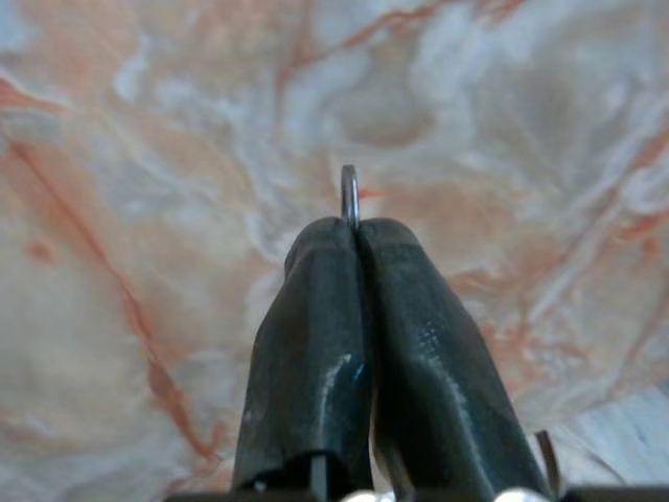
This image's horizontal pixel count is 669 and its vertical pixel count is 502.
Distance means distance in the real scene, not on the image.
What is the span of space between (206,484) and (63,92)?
35.4cm

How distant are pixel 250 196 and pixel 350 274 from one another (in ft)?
0.65

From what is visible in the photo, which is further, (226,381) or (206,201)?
(226,381)

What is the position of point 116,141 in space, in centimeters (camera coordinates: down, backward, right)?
(-5.4, -21.5, -11.1)

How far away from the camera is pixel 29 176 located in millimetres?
210

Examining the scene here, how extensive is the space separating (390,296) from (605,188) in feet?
1.25

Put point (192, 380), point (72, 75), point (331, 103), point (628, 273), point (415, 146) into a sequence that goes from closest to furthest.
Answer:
point (72, 75) → point (331, 103) → point (415, 146) → point (192, 380) → point (628, 273)

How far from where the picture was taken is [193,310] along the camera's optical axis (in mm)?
283

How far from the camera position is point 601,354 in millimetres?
536

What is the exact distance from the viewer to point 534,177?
0.33 meters

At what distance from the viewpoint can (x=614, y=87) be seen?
30.6 centimetres

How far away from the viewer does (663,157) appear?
369 millimetres

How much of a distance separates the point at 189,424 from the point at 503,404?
0.34 metres

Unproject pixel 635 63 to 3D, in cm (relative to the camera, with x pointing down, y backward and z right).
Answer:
(-13.3, -30.0, 21.6)

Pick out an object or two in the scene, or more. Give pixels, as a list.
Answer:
- thin metal ring [350,194]

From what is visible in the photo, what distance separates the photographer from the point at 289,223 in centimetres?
27.3

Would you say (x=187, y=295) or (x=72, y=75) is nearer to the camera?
(x=72, y=75)

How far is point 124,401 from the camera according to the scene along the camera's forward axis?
12.02 inches
